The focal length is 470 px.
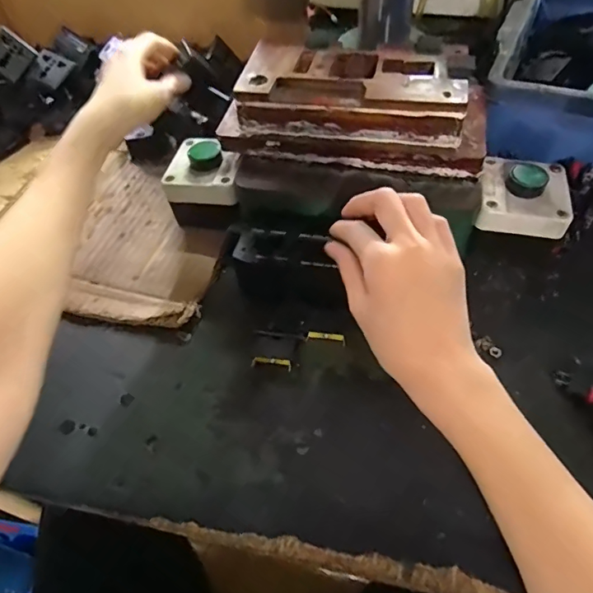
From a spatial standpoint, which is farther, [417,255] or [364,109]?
[364,109]

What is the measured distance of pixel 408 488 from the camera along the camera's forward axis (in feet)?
0.990

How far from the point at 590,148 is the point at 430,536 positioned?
0.336 metres

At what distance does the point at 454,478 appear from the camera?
0.301m

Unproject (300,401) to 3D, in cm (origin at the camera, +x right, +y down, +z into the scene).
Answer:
(0.3, 7.5, 34.0)

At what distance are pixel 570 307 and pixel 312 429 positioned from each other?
223 mm

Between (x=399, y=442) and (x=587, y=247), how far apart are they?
23.2cm

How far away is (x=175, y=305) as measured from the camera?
39.0 centimetres

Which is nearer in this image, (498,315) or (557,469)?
(557,469)

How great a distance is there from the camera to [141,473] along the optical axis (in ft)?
1.037

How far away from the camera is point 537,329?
363 mm

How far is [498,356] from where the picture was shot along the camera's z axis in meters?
0.349

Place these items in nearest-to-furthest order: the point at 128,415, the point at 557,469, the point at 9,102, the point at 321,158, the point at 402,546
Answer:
1. the point at 557,469
2. the point at 402,546
3. the point at 128,415
4. the point at 321,158
5. the point at 9,102

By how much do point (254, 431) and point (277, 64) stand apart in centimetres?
29.5

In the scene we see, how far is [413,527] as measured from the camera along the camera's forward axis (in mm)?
290

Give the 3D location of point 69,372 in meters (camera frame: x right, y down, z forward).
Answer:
(-0.172, 0.058, 0.360)

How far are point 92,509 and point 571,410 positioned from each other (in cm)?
32.0

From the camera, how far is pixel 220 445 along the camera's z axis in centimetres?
32.4

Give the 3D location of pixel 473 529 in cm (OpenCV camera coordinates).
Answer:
(10.5, 13.9, 28.3)

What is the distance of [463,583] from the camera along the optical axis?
0.269m

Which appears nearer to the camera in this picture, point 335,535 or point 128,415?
point 335,535

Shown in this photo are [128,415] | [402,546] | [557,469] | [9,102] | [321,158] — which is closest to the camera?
[557,469]

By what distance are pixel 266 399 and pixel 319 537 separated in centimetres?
9.7
